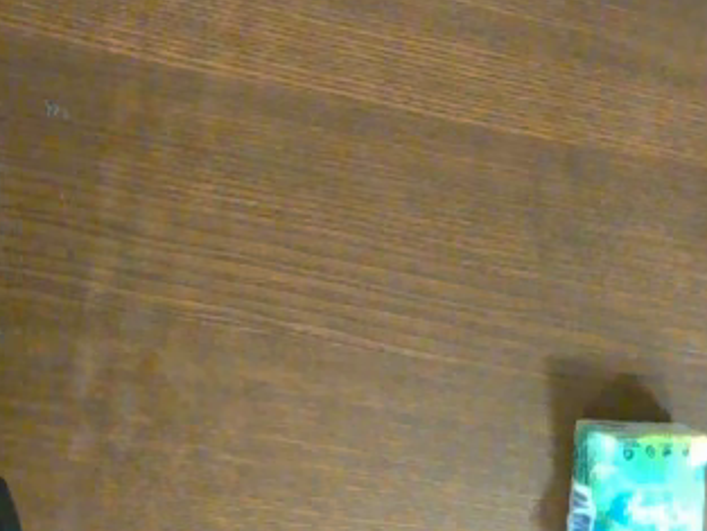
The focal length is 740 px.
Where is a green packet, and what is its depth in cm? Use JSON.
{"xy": [638, 489], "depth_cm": 29.8}
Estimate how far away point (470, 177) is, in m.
0.32
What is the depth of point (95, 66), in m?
0.31
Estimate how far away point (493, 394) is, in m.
0.33
